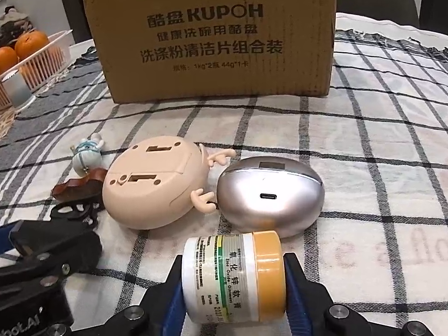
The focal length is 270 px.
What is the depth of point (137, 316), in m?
0.073
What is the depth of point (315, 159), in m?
0.192
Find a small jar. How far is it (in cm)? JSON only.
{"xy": [233, 278], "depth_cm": 9.5}
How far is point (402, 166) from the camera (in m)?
0.180
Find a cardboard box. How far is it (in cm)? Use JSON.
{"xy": [214, 37], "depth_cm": 20.6}
